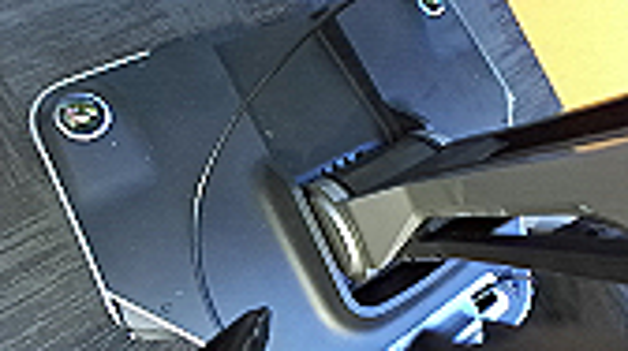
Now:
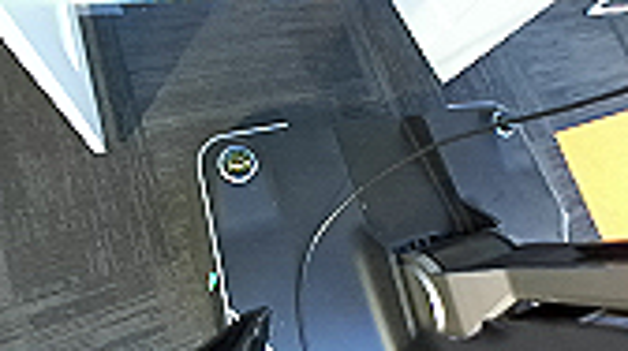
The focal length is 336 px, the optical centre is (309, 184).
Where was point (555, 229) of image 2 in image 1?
[499, 115]
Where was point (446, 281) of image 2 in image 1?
[350, 210]
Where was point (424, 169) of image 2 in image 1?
[342, 77]
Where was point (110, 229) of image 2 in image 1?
out of view
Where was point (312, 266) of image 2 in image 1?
[205, 220]
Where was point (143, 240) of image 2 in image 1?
[46, 225]
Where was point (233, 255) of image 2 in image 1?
[101, 231]
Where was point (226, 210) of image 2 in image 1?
[79, 177]
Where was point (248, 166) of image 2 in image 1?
[98, 117]
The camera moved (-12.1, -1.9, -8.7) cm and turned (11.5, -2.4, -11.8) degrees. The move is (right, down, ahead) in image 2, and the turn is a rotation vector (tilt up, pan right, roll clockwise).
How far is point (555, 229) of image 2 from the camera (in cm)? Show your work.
Match in image 1: (499, 115)
Lens distortion: small
With the camera's turn undone = (499, 115) rotated by (-11.5, 2.4, 11.8) degrees = (519, 224)
Shift in x = 519 − 555 = -36 px
Pixels from centre = 519 − 309 = 210 px
Depth = (focal length × move right − pixels from centre × move ahead) ÷ shift = (336 × (-12.1) − 210 × (-8.7)) ÷ (-36) = (-4065.6 − (-1827)) ÷ (-36) = -2238.6 ÷ (-36) = 62.2 cm
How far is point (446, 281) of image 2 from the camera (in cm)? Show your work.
Match in image 1: (350, 210)
Lens distortion: small
With the camera's turn undone = (350, 210) rotated by (-11.5, 2.4, 11.8) degrees = (353, 290)
Shift in x = 353 − 446 = -93 px
Pixels from centre = 353 − 309 = 44 px
Depth = (focal length × move right − pixels from centre × move ahead) ÷ shift = (336 × (-12.1) − 44 × (-8.7)) ÷ (-93) = (-4065.6 − (-382.8)) ÷ (-93) = -3682.8 ÷ (-93) = 39.6 cm
